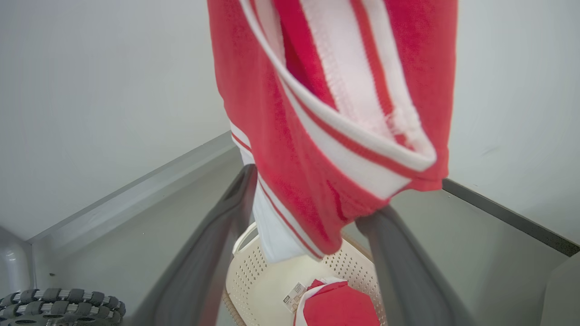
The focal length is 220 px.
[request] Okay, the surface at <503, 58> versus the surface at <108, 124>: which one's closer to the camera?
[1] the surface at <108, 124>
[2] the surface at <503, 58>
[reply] 2
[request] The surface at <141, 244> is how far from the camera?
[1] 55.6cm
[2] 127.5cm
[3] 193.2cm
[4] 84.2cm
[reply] 1
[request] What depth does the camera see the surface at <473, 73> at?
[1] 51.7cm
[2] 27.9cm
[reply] 1
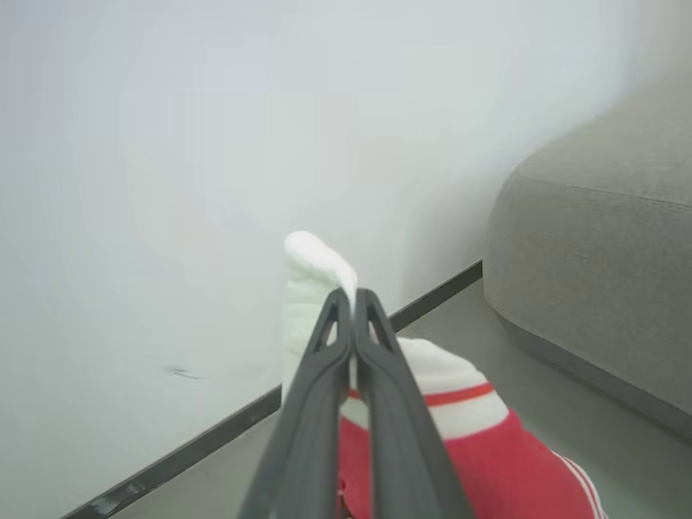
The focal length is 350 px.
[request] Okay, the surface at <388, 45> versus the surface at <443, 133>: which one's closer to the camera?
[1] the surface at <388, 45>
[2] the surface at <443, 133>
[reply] 1
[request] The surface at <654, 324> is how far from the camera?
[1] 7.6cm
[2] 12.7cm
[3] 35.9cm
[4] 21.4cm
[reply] 3
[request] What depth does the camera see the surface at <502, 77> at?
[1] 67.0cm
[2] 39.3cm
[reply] 1
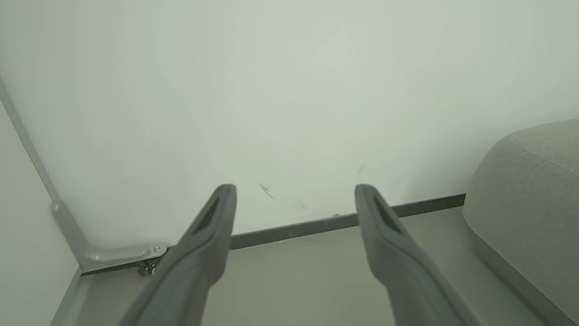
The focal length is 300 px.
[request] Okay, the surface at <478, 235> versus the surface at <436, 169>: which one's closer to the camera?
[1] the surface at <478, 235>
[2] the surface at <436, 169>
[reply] 1
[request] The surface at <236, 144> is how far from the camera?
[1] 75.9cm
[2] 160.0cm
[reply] 1
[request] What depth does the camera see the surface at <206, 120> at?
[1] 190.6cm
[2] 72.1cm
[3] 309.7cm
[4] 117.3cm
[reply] 2
